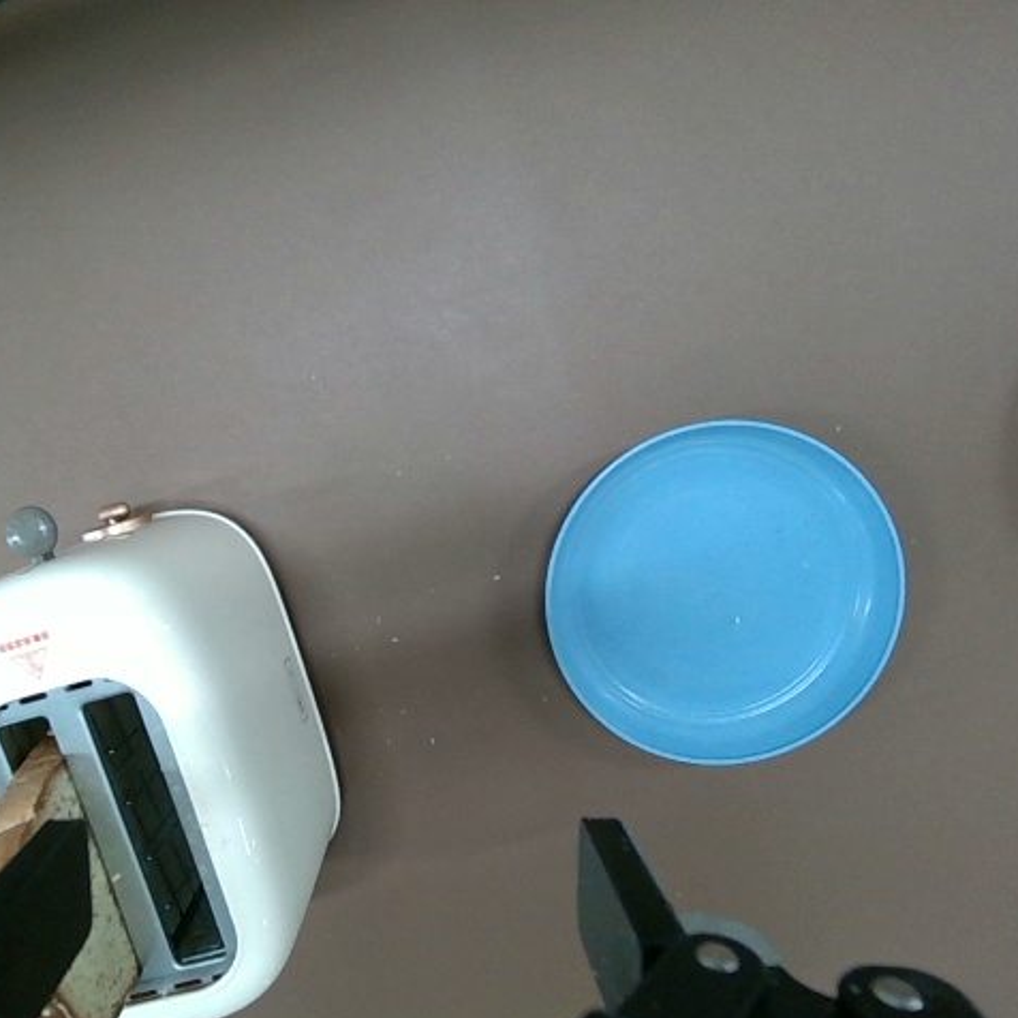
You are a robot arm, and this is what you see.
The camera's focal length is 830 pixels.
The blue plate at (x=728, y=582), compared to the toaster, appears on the right side in the image.
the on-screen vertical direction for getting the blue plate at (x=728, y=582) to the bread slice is down
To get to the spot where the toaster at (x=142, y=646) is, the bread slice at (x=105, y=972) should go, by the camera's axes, 15 mm to the right, 136 mm up and 3 mm forward.
